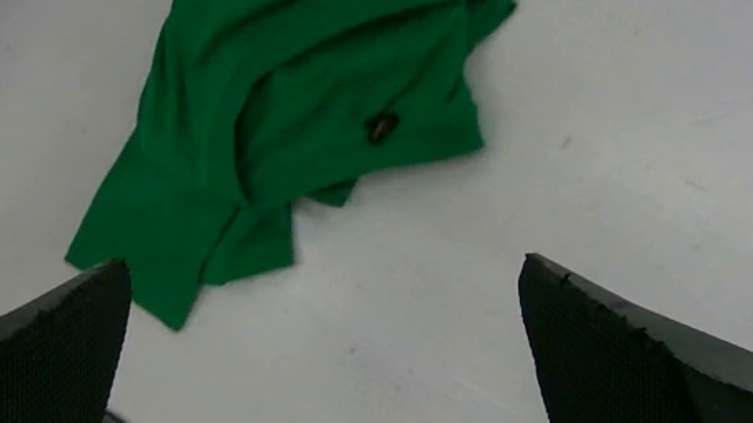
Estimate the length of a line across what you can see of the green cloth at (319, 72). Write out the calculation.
Physical size ≈ 18.7 cm
Endpoints: (170, 12), (481, 137)
Size in pixels = √((481 - 170)² + (137 - 12)²) = 335 px
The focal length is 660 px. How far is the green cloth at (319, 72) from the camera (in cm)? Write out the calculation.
Distance = focal length · physical size / size in pixels = 660 · 18.7 / 335 = 36.8 cm
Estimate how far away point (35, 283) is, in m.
0.449
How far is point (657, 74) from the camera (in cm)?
32.9
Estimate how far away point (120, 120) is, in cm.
43.7
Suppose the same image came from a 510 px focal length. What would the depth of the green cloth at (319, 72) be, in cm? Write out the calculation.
Distance = focal length · physical size / size in pixels = 510 · 18.7 / 335 = 28.5 cm
